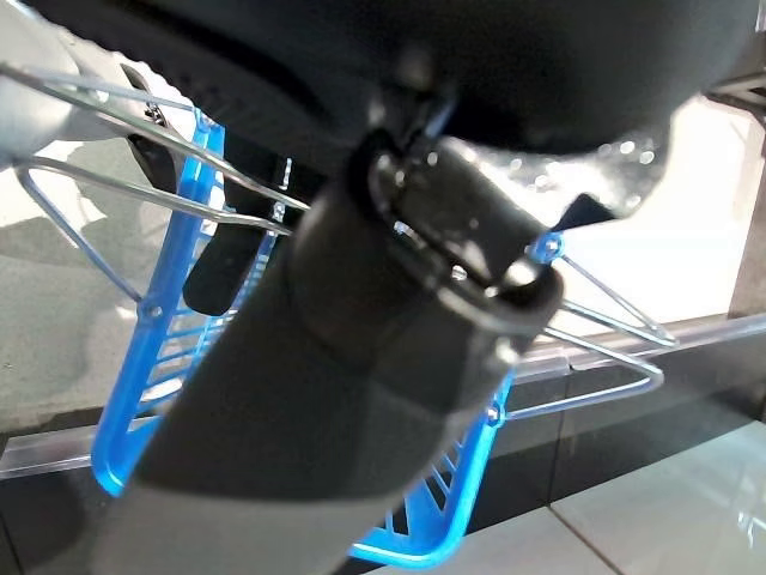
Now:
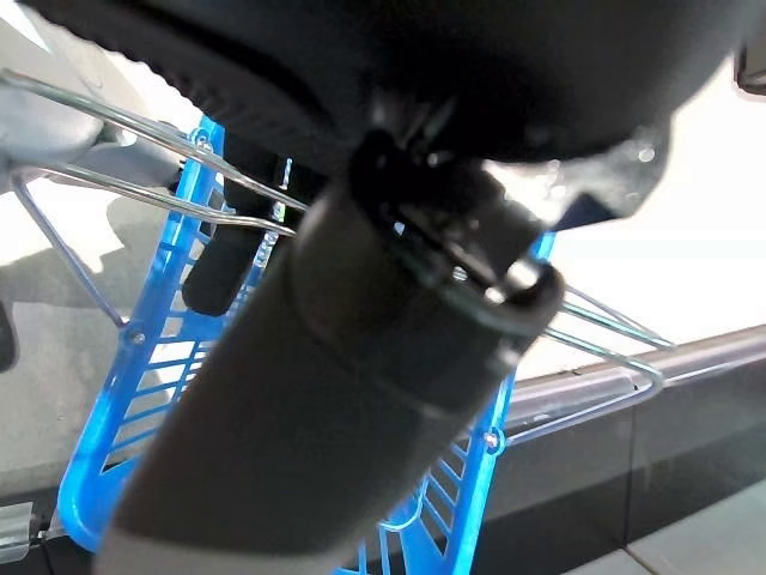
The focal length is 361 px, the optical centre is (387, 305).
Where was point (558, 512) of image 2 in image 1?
[492, 472]
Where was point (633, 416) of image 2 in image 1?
[566, 391]
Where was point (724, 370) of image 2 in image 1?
[651, 355]
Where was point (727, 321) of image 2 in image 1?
[662, 312]
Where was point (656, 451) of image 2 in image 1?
[583, 423]
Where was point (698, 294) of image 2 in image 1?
[639, 285]
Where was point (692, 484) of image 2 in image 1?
[612, 453]
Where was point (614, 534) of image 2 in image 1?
[540, 494]
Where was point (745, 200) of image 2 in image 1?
[692, 201]
